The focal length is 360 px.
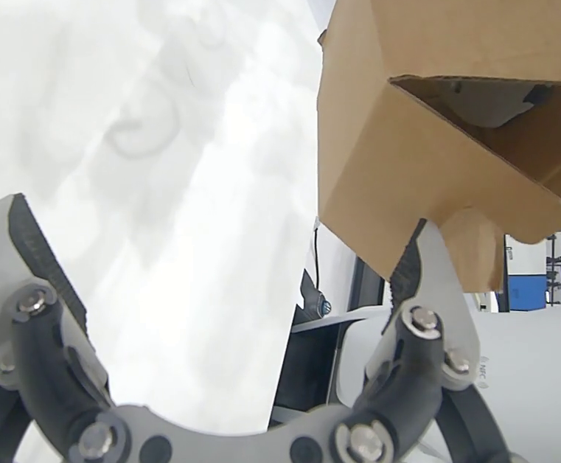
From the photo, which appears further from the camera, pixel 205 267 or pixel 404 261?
pixel 205 267

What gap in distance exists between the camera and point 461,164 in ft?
0.391

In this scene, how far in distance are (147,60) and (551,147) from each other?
0.923ft

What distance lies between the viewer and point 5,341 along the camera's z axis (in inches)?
2.65

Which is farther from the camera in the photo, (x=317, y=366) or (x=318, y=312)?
(x=318, y=312)

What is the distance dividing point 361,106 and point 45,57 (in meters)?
0.212

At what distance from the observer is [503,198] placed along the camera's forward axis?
0.405 ft

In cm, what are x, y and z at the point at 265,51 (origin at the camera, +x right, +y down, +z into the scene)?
(-1.9, -23.6, 44.8)

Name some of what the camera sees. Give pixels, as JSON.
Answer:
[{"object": "carton", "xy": [433, 88]}]

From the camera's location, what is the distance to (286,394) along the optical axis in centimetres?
83.9

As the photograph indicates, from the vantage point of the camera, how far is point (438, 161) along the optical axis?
0.397 ft

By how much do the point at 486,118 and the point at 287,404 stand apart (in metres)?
0.815

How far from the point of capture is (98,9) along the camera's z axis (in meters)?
0.239

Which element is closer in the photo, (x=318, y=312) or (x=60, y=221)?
(x=60, y=221)

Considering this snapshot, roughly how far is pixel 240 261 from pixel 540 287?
4.844 m

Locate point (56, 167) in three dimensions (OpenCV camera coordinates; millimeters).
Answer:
(-146, -41, 212)

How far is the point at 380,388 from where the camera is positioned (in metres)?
0.079

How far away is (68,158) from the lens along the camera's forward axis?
219mm
